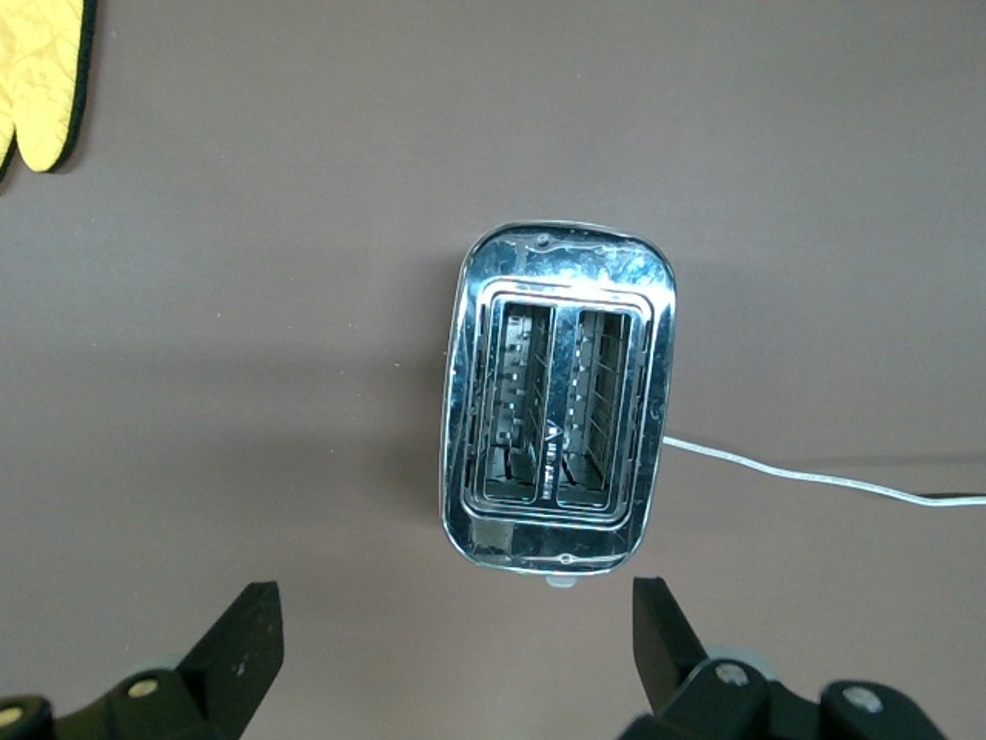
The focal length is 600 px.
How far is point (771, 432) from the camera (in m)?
0.59
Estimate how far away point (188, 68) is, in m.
0.56
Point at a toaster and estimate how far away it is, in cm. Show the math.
Location: (558, 418)
Edges: (537, 573), (574, 223)
Size in the image = sqrt((574 - 537)^2 + (573 - 223)^2) = 352 px
True size: about 24.6 cm
Distance = focal length * true size / size in the image = 600 * 24.6 / 352 = 41.9 cm
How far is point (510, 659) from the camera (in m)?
0.62
